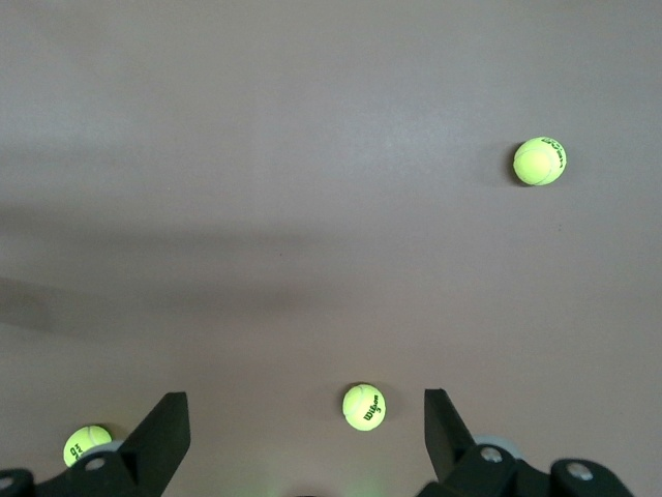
Query: What's the z-distance of the spot at pixel (x=205, y=384) from the camera? A rough figure will do.
Result: Estimated at 0.68 meters.
Query: Quick check: how far is the spot at pixel (x=116, y=243) from the spot at pixel (x=639, y=179)? A rough figure will do.
Result: They're about 0.81 meters apart.
Query: The spot at pixel (x=627, y=406) from the spot at pixel (x=205, y=384), distance? A rough figure will do.
Result: roughly 0.71 meters
Query: please estimate depth for the spot at pixel (x=508, y=223)
A rough figure will do.
Result: The spot at pixel (x=508, y=223) sits about 0.61 meters away.
Query: Camera distance of the spot at pixel (x=639, y=179)? A rough figure will do.
Result: It's about 0.60 meters away.
Query: what depth is the spot at pixel (x=627, y=406) at
A rough figure will do.
Result: Maybe 0.67 meters.
Query: What is the depth value of the spot at pixel (x=51, y=44)? A rough figure will do.
Result: Depth: 0.58 meters.
